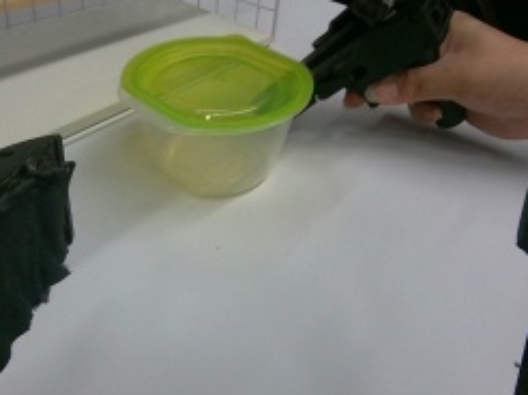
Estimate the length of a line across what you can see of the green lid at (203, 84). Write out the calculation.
Physical size ≈ 11.0 cm
Opposite edges: (121, 84), (312, 84)
Apparent size = 312 - 121 = 191 px
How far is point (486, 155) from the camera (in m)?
0.344
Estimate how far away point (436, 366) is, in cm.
19.9
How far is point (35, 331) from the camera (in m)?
0.191
